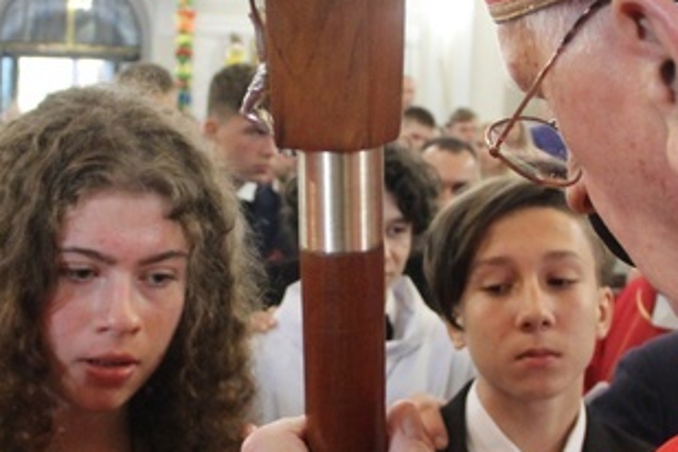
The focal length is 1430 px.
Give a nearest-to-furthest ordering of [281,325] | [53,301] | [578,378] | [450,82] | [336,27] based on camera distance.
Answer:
[336,27], [53,301], [578,378], [281,325], [450,82]

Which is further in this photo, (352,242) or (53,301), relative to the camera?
(53,301)

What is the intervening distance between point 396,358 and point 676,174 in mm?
2525

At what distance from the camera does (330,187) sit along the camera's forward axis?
1.09m

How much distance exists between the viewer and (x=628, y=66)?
1108 millimetres

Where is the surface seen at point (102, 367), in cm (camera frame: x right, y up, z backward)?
(-34, -20, -204)

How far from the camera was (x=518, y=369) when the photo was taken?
261 cm

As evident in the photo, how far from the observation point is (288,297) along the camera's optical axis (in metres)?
3.56

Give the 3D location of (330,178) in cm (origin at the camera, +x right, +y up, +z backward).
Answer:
(-1, 4, -109)

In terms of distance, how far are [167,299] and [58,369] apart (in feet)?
0.62

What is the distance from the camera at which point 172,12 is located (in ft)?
64.2

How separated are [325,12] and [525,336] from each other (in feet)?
5.41

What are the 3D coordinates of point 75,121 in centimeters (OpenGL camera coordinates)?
(-39, 15, -212)

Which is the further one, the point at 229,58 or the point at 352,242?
the point at 229,58

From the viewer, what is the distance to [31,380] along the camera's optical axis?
203 cm

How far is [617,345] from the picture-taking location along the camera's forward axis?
4.07 metres

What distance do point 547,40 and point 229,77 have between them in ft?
14.0

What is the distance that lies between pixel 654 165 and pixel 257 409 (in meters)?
2.06

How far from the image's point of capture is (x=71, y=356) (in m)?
2.04

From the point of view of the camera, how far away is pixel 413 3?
16.6 metres

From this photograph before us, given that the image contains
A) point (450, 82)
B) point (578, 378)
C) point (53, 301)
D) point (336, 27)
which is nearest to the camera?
point (336, 27)

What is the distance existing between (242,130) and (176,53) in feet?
42.5

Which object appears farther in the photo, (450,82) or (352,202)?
(450,82)
